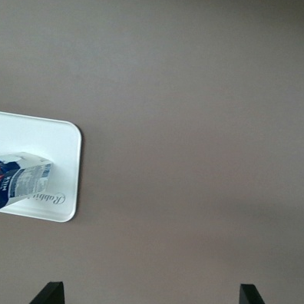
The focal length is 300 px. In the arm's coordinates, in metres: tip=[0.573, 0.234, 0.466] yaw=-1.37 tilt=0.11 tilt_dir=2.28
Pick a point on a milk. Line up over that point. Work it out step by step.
Milk: pixel (0, 182)
Going straight down, the gripper lands at: (188, 174)
Gap right in the image ≈ -0.306 m
Gap up in the image ≈ 0.008 m (as if seen from straight overhead; perspective puts the point's pixel below the landing spot)
Image right, in the arm's axes = (cos(yaw), sin(yaw)) = (cos(-1.37), sin(-1.37)) = (0.199, -0.980)
Image up, in the arm's axes = (-sin(yaw), cos(yaw)) = (0.980, 0.199)
Move = gap right * image right + gap up * image up = -0.306 * (0.199, -0.980) + 0.008 * (0.980, 0.199) = (-0.053, 0.301) m
Goal = tip + move = (0.573, 0.234) + (-0.053, 0.301) = (0.520, 0.535) m
Length of the move = sqrt((-0.053)^2 + 0.301^2) = 0.306 m
Lined up before moving (within 0.02 m)? 0.306 >= 0.02, so no
